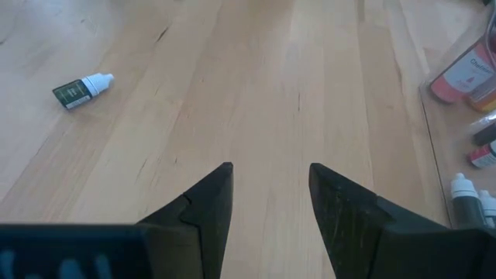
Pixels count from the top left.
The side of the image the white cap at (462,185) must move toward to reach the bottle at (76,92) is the left.
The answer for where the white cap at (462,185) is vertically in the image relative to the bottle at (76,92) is down.
